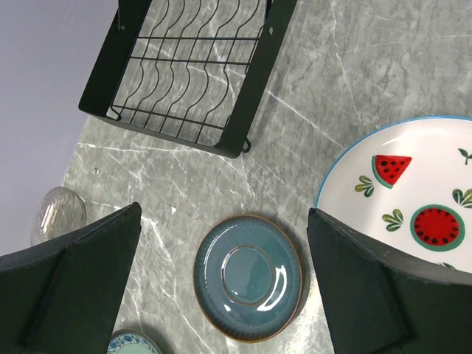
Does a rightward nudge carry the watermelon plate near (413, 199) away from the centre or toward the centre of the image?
away from the centre
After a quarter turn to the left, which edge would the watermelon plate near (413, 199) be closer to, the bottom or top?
top
